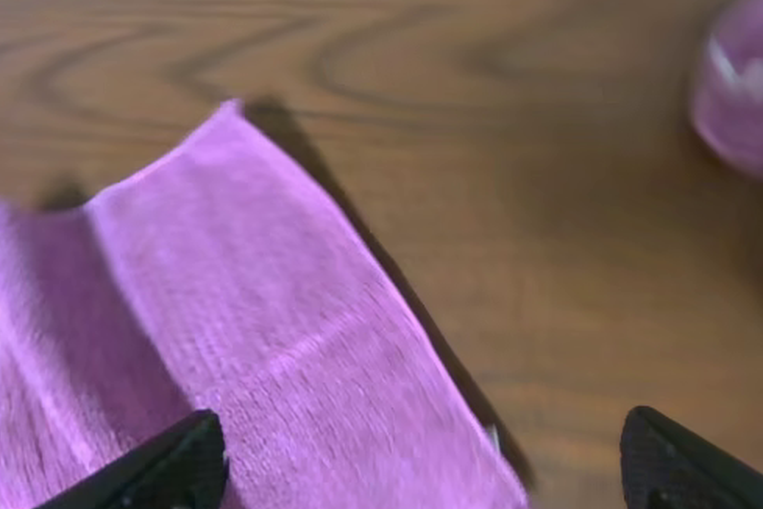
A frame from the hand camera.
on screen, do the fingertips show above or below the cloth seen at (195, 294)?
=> The fingertips appear below the cloth seen at (195, 294) in the photo.
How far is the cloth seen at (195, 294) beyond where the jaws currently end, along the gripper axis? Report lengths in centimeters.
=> Counting only the direction the gripper points, the cloth seen at (195, 294) is ahead of the jaw tips by 19.4 cm.
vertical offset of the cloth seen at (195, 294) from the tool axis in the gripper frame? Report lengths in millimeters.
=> The gripper's vertical error to the cloth seen at (195, 294), expressed in its own frame, is 72 mm down.
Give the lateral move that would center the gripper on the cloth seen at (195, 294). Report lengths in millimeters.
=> The sideways correction needed to align the end effector with the cloth seen at (195, 294) is 132 mm left.
